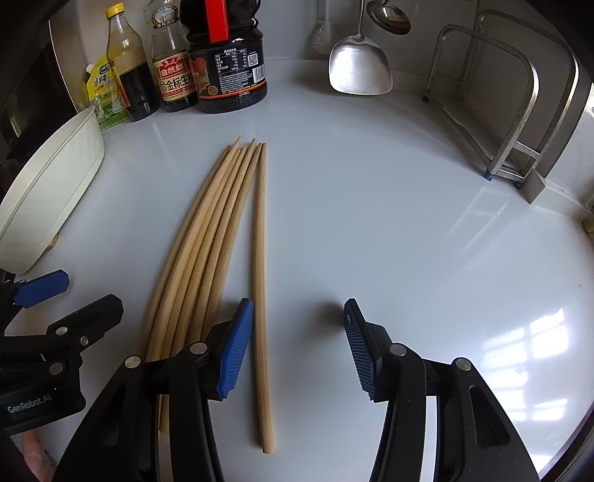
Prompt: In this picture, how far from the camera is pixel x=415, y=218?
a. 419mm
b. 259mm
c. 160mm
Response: c

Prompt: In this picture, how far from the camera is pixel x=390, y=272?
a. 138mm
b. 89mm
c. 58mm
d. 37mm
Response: a

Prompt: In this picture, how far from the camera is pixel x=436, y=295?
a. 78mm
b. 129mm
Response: b

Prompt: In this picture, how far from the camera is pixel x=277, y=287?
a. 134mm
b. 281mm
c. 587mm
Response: a

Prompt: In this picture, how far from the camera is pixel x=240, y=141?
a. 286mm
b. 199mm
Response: b

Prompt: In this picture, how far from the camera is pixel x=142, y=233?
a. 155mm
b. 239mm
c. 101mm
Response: a

